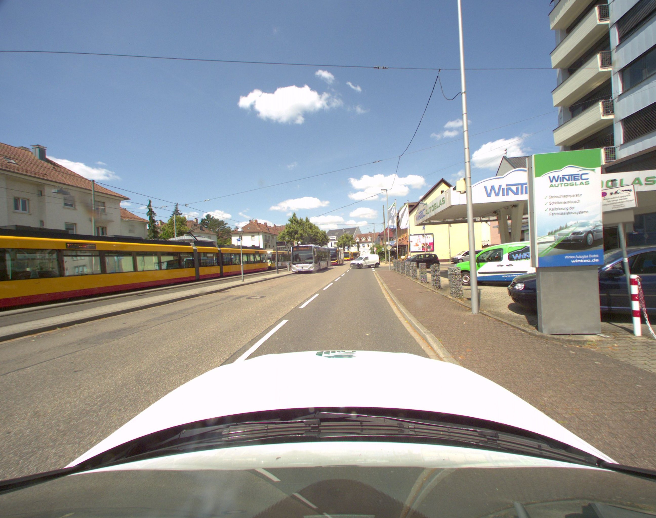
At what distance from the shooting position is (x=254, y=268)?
30.4m

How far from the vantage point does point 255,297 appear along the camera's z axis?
32.7 feet

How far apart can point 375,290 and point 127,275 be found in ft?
46.7

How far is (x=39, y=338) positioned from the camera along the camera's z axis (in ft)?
17.5

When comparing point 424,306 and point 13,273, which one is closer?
point 424,306

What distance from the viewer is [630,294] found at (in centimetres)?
400

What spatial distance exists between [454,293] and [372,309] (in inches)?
110

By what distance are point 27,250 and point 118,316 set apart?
9.62 meters

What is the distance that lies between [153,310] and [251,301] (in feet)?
9.83

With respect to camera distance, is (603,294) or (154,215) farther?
(154,215)

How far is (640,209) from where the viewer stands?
12.6 meters

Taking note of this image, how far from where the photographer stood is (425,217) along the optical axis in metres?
15.2

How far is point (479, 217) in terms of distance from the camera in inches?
712

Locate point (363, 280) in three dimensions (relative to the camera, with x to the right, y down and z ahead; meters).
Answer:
(2.04, 1.50, 16.32)

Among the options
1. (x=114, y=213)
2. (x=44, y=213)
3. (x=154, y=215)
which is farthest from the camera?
(x=154, y=215)

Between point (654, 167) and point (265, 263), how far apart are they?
33.4 m

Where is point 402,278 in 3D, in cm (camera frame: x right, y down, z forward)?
(447, 130, 1574)

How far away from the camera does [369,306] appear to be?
7.74 m

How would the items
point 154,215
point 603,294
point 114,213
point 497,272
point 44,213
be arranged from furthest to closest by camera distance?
point 154,215
point 114,213
point 44,213
point 497,272
point 603,294

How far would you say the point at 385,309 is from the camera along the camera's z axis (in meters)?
7.15

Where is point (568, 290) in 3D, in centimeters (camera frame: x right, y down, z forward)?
(402, 56, 418)

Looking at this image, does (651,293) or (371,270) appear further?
(371,270)

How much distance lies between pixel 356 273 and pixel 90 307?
1769 cm
